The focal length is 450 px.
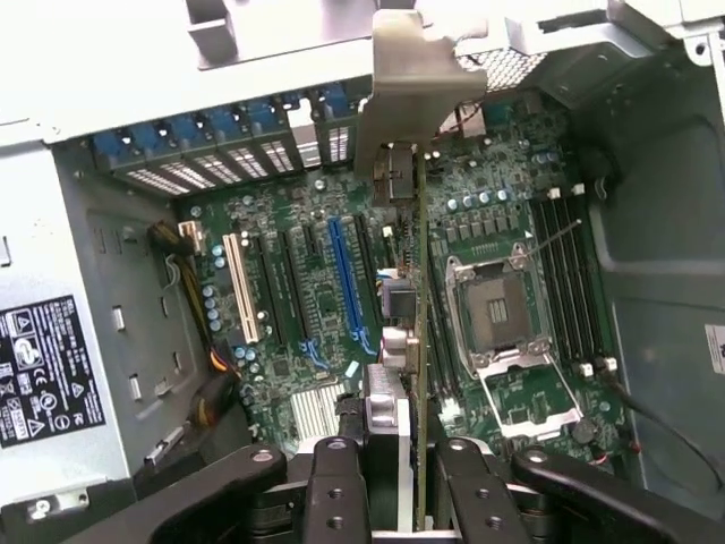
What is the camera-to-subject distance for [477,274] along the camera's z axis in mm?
364

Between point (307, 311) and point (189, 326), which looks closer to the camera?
point (189, 326)

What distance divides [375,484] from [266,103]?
7.86 inches

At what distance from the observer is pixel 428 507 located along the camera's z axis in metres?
0.11

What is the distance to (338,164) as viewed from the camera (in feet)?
1.18

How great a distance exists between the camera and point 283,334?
13.90 inches

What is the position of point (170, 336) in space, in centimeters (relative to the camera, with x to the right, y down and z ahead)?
(-12.9, 4.0, 30.0)

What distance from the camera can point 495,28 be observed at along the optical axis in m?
0.21

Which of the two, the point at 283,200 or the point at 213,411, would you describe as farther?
the point at 283,200

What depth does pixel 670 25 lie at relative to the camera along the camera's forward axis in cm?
21.8

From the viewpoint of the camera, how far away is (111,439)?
21.4 centimetres

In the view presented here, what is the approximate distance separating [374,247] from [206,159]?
0.483 ft

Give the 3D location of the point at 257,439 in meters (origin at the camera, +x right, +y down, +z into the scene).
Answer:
(-0.084, 0.132, 0.362)

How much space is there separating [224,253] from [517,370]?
0.832 ft

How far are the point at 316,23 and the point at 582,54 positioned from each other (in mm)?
217

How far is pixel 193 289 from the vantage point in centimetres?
34.3

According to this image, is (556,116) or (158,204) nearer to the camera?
(158,204)

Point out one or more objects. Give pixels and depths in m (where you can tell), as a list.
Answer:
- gpu (415,103)
- motherboard (306,283): 0.361 m
